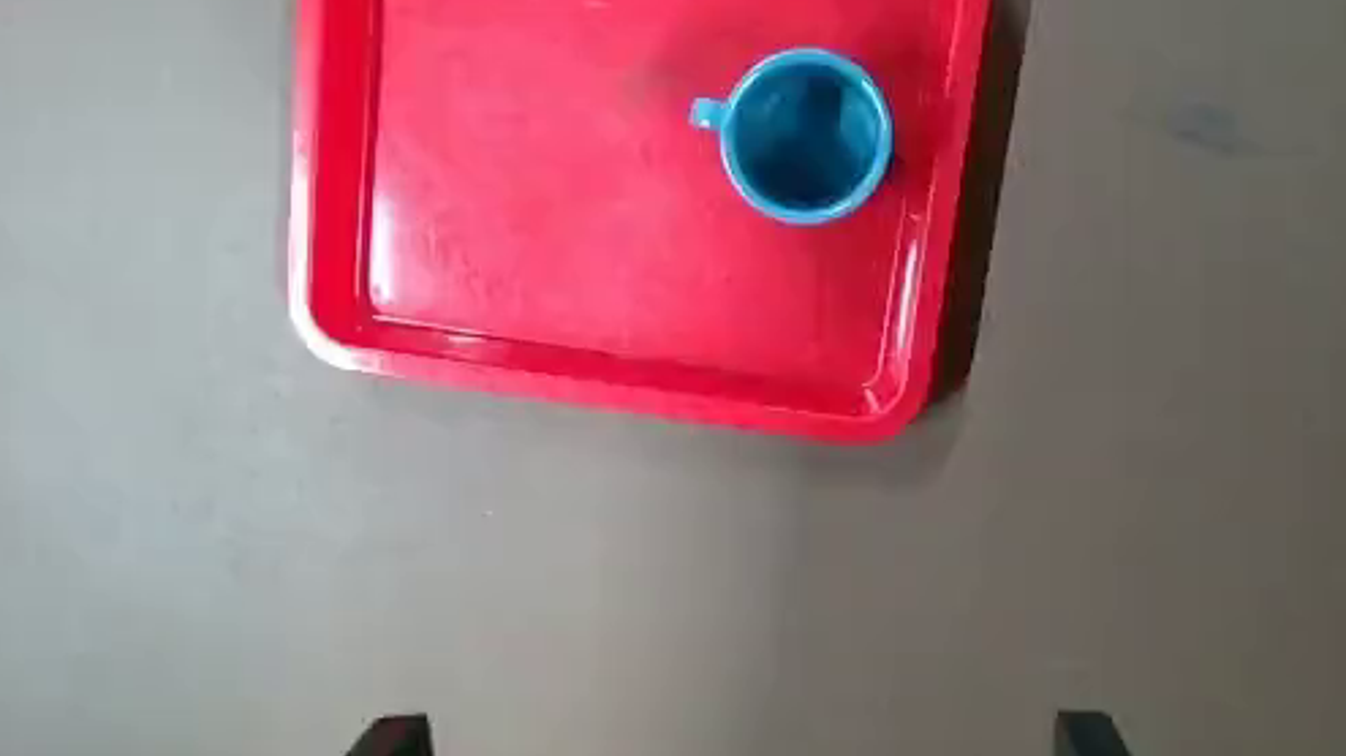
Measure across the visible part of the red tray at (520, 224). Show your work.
Real span ≈ 33.1 cm
Edges: (296, 91), (959, 177)
Apparent span = √((959 - 296)² + (177 - 91)²) = 669 px
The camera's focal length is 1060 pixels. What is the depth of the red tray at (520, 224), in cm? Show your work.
Distance = focal length × real span / apparent span = 1060 × 33.1 / 669 = 52.4 cm
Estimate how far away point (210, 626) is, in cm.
61.0
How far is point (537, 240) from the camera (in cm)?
55.6
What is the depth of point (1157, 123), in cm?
52.4
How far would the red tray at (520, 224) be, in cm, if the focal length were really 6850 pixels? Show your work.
Distance = focal length × real span / apparent span = 6850 × 33.1 / 669 = 338.9 cm
